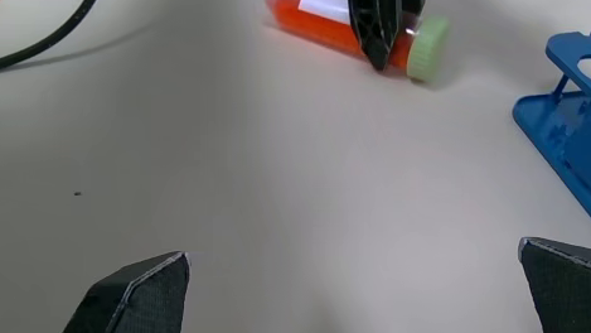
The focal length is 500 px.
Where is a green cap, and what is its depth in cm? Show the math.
Location: (429, 43)
Edges: (417, 80), (436, 17)
Size in pixels = sqrt((436 - 417)^2 + (80 - 17)^2) = 66 px
Real size ≈ 3.5 cm
Depth = focal length * real size / size in pixels = 500 * 3.5 / 66 = 26.5 cm
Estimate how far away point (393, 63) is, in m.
0.28
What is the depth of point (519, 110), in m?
0.27
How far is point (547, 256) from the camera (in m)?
0.09
